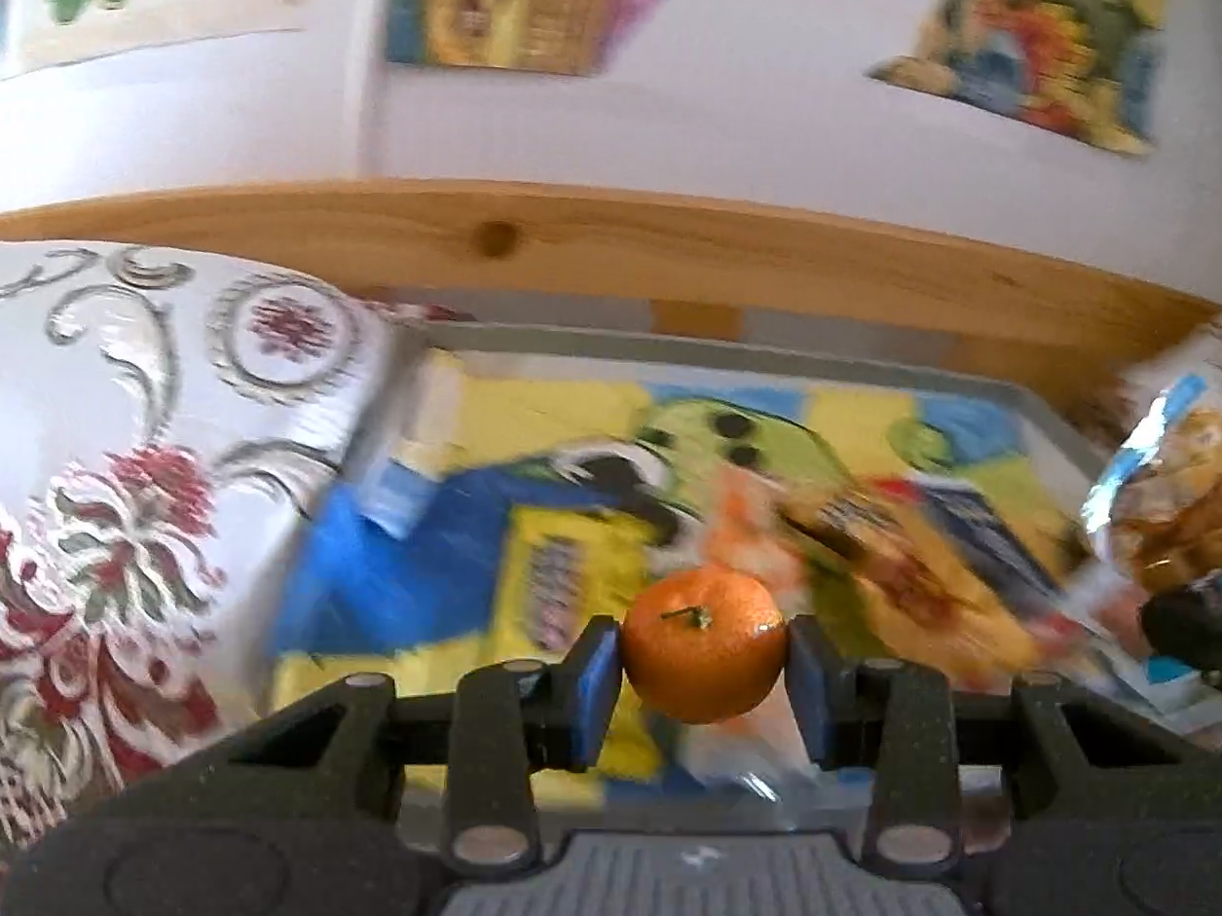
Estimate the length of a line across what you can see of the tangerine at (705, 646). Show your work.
Actual span ≈ 3.3 cm
Edges: (685, 570), (726, 721)
Span in the image = sqrt((726 - 685)^2 + (721 - 570)^2) = 156 px
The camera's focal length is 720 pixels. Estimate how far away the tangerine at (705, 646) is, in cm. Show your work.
Depth = focal length * actual span / span in the image = 720 * 3.3 / 156 = 15.2 cm
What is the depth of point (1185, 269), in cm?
48.8
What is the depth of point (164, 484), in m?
0.186
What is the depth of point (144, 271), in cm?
21.6
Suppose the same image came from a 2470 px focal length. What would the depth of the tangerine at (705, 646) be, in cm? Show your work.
Depth = focal length * actual span / span in the image = 2470 * 3.3 / 156 = 52.2 cm
